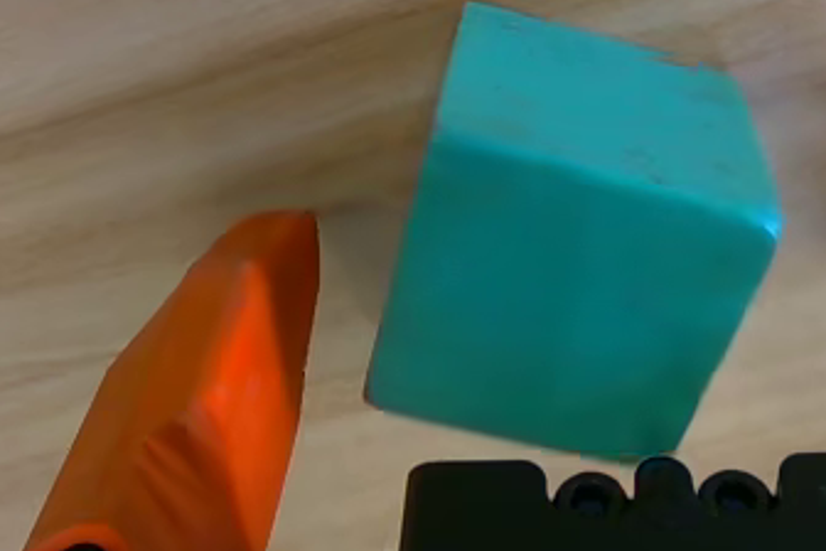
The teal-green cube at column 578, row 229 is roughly 1.5 in across.
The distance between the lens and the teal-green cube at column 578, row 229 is 4.1 in.
